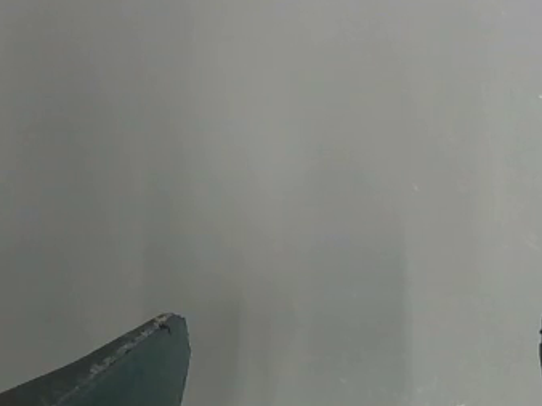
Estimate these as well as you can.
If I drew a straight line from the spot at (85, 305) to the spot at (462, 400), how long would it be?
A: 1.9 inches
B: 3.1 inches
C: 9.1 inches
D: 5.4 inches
D
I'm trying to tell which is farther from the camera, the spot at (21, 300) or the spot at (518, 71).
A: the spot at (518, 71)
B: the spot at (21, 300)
A
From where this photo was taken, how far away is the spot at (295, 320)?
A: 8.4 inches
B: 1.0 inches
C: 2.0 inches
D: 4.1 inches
A
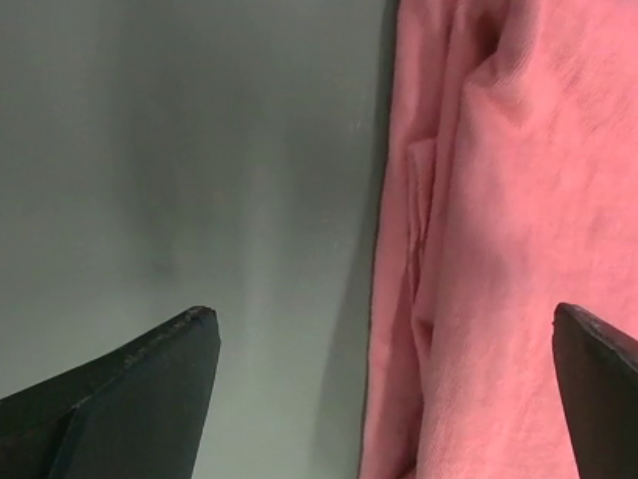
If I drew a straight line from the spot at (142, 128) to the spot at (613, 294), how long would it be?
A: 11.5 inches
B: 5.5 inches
B
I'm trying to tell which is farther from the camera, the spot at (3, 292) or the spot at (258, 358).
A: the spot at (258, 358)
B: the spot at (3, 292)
A
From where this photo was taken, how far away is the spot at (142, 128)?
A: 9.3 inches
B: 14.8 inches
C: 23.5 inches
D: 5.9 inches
D
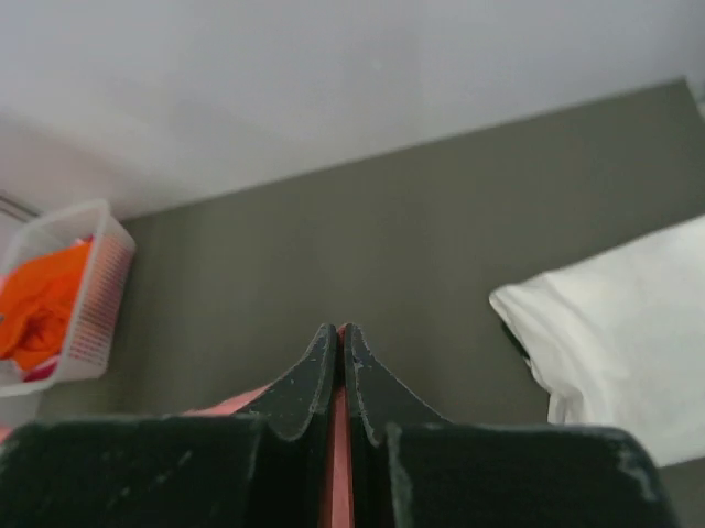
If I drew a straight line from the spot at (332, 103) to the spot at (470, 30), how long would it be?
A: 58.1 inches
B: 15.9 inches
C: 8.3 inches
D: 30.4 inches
C
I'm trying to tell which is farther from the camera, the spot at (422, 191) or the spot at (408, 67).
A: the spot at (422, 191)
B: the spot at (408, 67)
A
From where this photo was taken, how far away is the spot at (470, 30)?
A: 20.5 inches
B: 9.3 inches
A
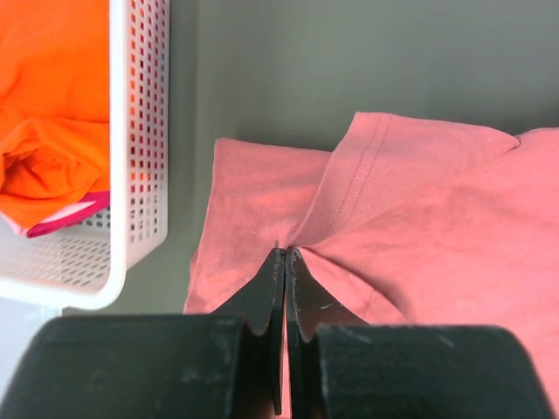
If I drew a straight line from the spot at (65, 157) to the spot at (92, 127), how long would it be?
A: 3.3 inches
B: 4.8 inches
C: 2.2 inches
C
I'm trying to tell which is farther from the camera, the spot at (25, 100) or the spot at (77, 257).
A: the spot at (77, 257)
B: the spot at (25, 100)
A
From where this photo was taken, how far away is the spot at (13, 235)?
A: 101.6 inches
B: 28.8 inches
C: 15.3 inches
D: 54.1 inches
C
